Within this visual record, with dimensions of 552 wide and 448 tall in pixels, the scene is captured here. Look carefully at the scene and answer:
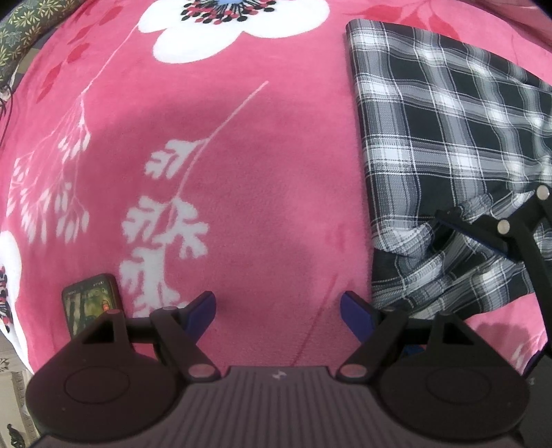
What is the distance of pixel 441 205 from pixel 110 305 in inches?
10.10

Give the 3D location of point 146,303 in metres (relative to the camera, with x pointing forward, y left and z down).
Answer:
(0.171, 0.099, 0.052)

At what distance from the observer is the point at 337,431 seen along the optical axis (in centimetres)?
3.8

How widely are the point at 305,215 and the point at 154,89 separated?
188 millimetres

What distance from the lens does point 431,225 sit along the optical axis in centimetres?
14.4

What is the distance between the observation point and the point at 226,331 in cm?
16.4

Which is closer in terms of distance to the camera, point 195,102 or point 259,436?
point 259,436

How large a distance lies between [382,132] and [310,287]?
0.387 feet

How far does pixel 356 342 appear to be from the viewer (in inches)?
6.11

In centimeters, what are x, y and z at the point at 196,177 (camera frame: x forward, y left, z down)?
(17.9, 6.0, -4.2)

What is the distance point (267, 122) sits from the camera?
181 millimetres

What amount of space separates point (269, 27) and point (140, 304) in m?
0.28

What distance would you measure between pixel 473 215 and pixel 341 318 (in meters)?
0.12

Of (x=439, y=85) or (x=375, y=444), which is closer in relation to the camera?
(x=375, y=444)

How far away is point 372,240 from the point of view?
0.16 m

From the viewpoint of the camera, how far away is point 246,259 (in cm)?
16.9

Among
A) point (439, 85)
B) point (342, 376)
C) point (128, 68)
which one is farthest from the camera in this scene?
point (128, 68)

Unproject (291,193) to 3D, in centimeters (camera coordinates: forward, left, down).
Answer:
(17.3, -0.9, -2.8)

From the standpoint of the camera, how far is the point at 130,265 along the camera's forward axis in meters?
0.18

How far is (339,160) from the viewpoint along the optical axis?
0.17m

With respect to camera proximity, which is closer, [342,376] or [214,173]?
[342,376]

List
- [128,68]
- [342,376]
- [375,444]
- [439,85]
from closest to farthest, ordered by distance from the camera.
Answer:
1. [375,444]
2. [342,376]
3. [439,85]
4. [128,68]

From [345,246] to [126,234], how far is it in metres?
0.17
